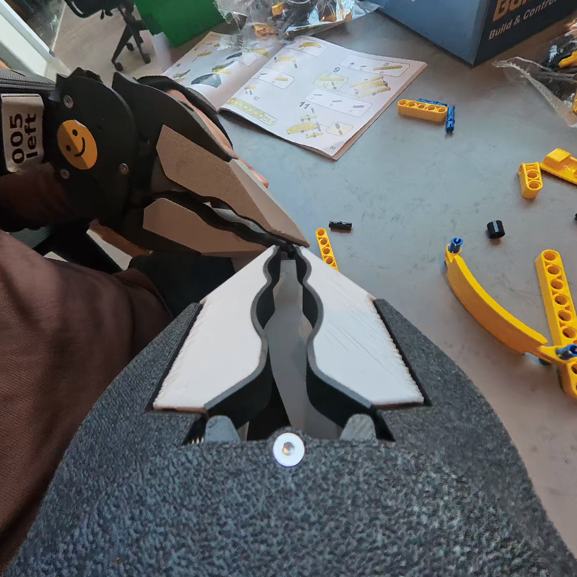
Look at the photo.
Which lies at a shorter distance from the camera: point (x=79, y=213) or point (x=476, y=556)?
point (x=476, y=556)
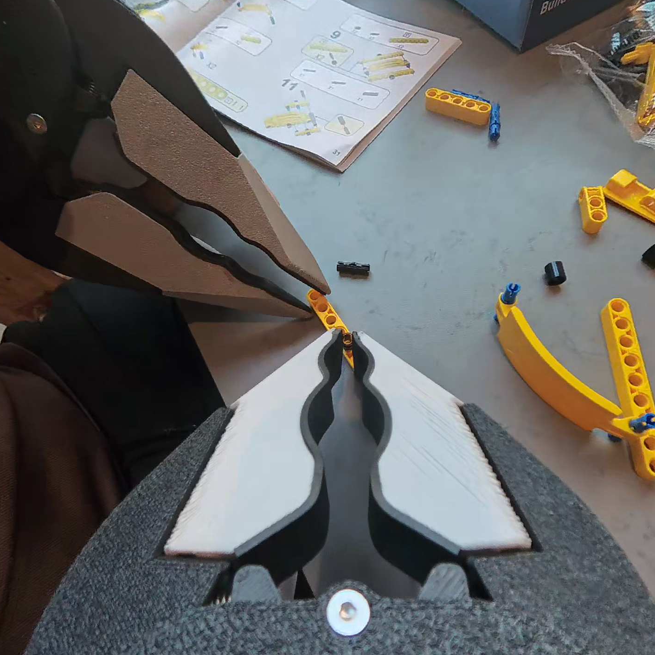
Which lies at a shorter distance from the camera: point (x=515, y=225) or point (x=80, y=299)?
point (x=515, y=225)
